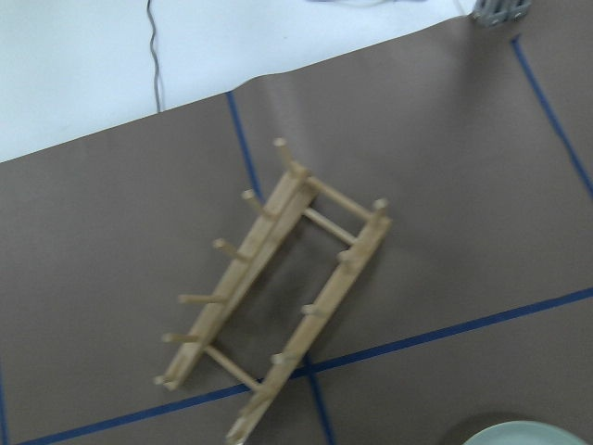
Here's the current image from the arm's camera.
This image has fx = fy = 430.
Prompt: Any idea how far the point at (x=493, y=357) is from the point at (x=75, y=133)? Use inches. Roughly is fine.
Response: 26 in

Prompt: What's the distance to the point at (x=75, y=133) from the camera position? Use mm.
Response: 664 mm

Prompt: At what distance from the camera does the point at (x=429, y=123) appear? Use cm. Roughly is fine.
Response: 57 cm

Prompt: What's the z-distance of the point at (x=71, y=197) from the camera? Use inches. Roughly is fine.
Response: 24 in

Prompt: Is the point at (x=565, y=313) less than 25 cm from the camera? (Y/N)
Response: N

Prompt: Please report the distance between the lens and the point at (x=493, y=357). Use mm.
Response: 492 mm

